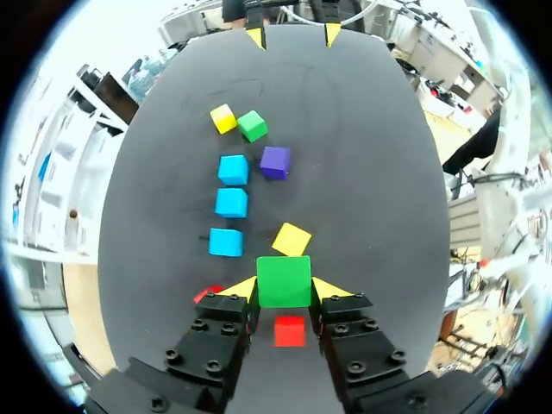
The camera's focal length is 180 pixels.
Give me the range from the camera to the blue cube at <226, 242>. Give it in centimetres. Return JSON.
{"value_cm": 19.4}

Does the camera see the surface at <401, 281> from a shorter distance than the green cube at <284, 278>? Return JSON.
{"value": false}

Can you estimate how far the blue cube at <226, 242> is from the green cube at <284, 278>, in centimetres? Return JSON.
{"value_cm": 11.5}

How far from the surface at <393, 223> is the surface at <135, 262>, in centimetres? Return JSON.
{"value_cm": 40.9}

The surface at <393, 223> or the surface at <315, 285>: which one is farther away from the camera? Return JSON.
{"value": "surface at <393, 223>"}

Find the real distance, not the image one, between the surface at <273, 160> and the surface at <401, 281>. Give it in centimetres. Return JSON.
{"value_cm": 23.8}

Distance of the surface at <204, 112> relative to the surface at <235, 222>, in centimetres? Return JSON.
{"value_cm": 21.8}

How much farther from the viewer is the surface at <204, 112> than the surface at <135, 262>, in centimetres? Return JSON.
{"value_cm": 5.4}

